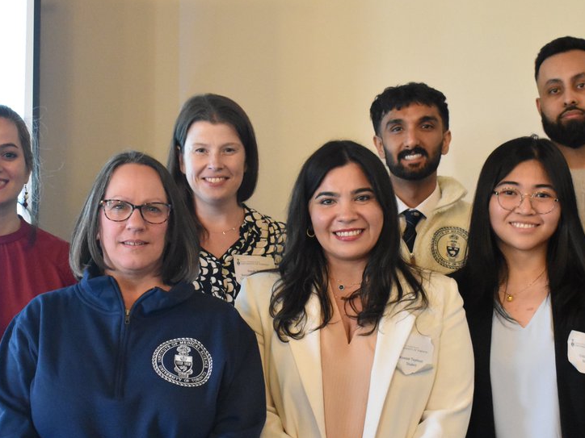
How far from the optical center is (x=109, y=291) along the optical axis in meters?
1.81

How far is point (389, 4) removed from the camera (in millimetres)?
3965

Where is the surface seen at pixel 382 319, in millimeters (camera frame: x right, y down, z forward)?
(242, 269, 2049)

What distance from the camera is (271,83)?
4.00m

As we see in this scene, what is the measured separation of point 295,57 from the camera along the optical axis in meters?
4.00

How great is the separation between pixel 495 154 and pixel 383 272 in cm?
50

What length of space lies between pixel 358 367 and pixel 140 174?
29.7 inches

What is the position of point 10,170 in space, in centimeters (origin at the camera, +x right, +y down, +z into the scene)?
(-83, -14, 232)

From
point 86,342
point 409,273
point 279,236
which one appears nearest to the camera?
point 86,342

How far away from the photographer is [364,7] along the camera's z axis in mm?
3979

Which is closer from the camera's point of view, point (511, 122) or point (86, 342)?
point (86, 342)

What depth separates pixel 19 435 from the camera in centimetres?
171

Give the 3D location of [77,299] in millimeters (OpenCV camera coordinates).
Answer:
(-511, 193, 1842)

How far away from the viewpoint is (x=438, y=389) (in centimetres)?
201

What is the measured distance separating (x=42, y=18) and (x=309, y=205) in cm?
218

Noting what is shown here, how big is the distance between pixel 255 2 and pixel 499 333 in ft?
8.24

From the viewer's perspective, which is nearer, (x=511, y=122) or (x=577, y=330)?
(x=577, y=330)

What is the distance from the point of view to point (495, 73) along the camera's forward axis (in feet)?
12.7

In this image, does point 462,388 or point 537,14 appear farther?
point 537,14

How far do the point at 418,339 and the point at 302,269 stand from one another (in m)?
0.39

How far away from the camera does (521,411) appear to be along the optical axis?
2.04 metres

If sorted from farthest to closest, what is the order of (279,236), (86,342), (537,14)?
(537,14) → (279,236) → (86,342)

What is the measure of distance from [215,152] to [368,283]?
2.27ft
